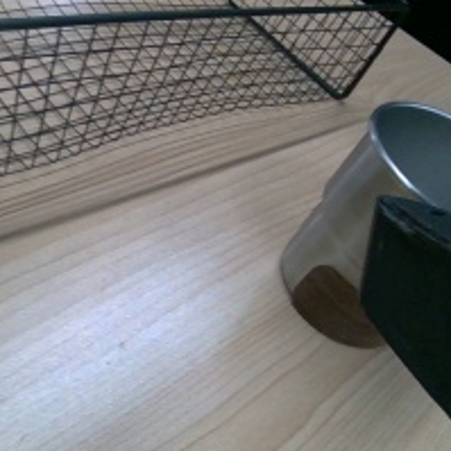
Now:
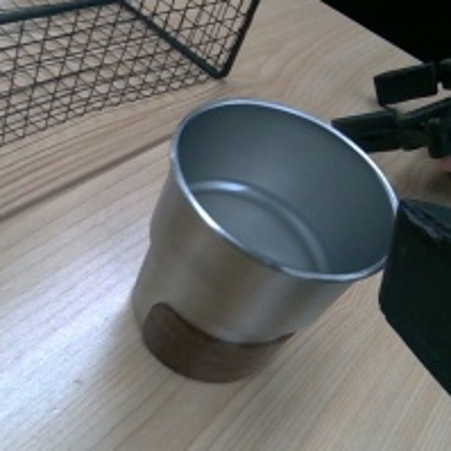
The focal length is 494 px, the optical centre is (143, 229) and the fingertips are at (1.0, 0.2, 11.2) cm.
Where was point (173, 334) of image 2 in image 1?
[331, 294]
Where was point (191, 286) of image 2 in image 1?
[356, 253]
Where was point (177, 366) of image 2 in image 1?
[324, 325]
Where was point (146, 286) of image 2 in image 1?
[304, 252]
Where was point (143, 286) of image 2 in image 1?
[300, 253]
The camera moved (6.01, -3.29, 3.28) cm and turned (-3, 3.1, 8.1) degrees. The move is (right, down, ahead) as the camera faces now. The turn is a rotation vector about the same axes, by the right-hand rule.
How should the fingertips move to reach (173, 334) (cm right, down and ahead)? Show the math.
Match in image 1: (331, 294)
Lens distortion: small
Corrected for the turn = (331, 294) rotated by (3, -3.1, -8.1) degrees = (306, 242)
Parallax in x = 306 - 173 = 133 px
Pixels from centre = 306 - 143 = 163 px
Depth = (focal length * move right - pixels from centre * move ahead) / parallax = (494 * 6.01 - 163 * 3.28) / 133 = (2968.94 - 534.64) / 133 = 2434.3 / 133 = 18.3 cm
Right of the camera = (x - centre x) * depth / focal length = (173 - 143) * 18.3 / 494 = 1.1 cm
Down from the camera = (y - centre y) * depth / focal length = (334 - 229) * 18.3 / 494 = 3.9 cm
From the fingertips = (right, down, depth) - fingertips = (1.1, 3.9, 18.3) - (1.0, 0.2, 11.2) = (0.1, 3.7, 7.1) cm
If I closed now, would that point be between the fingertips? no
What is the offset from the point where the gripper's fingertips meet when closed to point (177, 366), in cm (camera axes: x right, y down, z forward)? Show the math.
Match in image 1: (324, 325)
Lens distortion: small
Corrected for the turn = (324, 325) rotated by (3, -3.1, -8.1) degrees = (303, 273)
Parallax in x = 303 - 177 = 126 px
Pixels from centre = 303 - 143 = 160 px
Depth = (focal length * move right - pixels from centre * move ahead) / parallax = (494 * 6.01 - 160 * 3.28) / 126 = (2968.94 - 524.8) / 126 = 2444.14 / 126 = 19.4 cm
Right of the camera = (x - centre x) * depth / focal length = (177 - 143) * 19.4 / 494 = 1.3 cm
Down from the camera = (y - centre y) * depth / focal length = (366 - 229) * 19.4 / 494 = 5.4 cm
From the fingertips = (right, down, depth) - fingertips = (1.3, 5.4, 19.4) - (1.0, 0.2, 11.2) = (0.3, 5.2, 8.2) cm
If I closed now, would that point be between the fingertips? no
